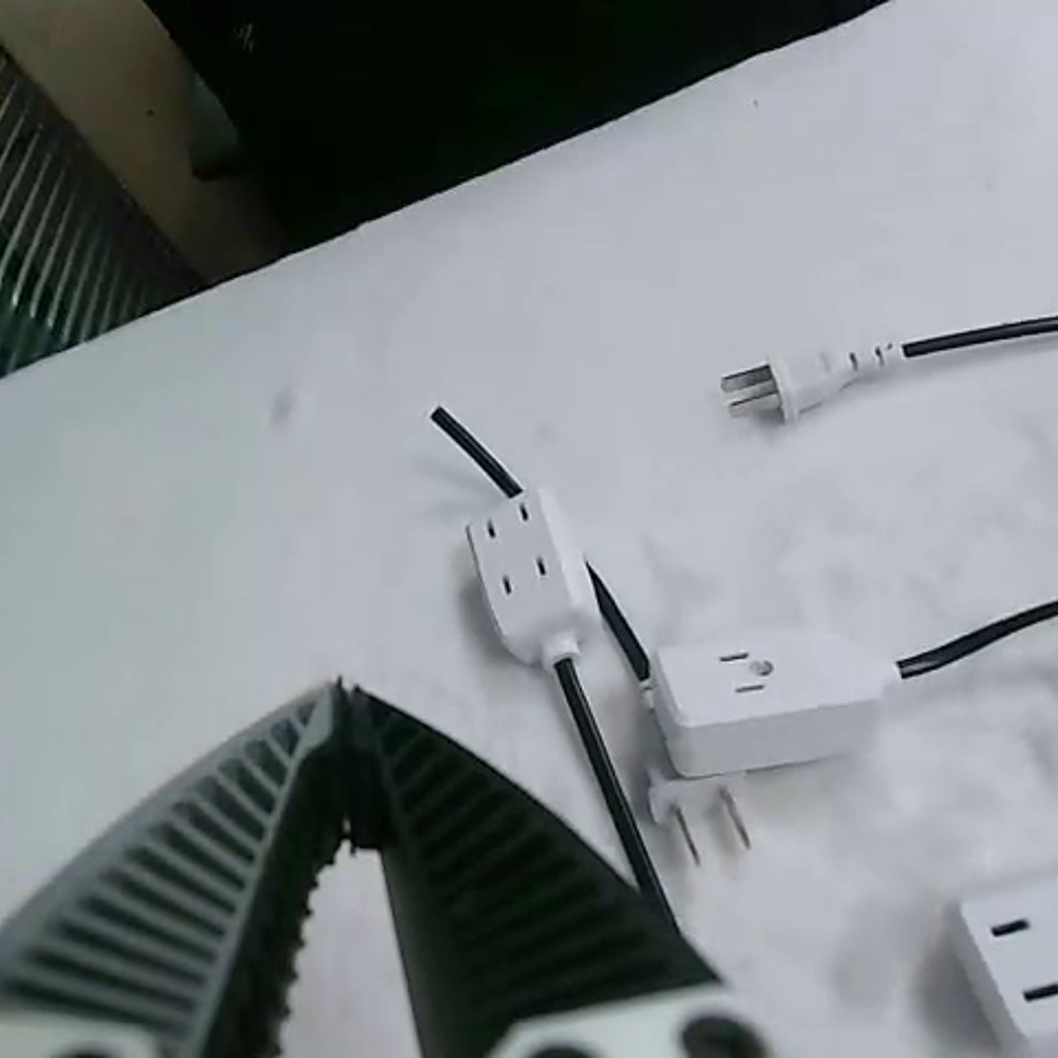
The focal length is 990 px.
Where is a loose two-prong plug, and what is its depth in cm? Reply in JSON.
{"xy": [684, 796], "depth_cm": 25.2}
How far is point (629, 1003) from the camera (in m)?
0.081
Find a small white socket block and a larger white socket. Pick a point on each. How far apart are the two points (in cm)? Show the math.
Small white socket block: at (525, 569), depth ≈ 29.6 cm
Larger white socket: at (772, 695), depth ≈ 23.9 cm
Difference in the image plane ≈ 5.9 cm
Depth difference = 29.6 - 23.9 = 5.7 cm
Total distance = √(difference in the image plane² + depth difference²) = √(5.9² + 5.7²) = 8.2 cm
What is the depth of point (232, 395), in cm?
47.5
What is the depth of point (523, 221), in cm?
44.7
